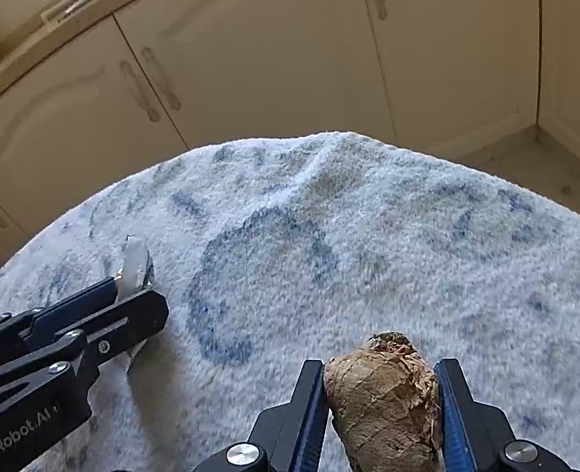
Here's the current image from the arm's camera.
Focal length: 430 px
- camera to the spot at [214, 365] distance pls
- Depth: 0.160 m.
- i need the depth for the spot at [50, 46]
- Close to 0.584 m.
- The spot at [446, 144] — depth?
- The camera is 0.965 m from the spot at [446, 144].
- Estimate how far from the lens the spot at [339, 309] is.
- Looks like 0.156 m.
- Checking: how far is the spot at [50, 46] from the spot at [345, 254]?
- That's roughly 0.682 m.
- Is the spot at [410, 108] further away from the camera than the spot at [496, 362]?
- yep
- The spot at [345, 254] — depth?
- It's about 0.171 m away.
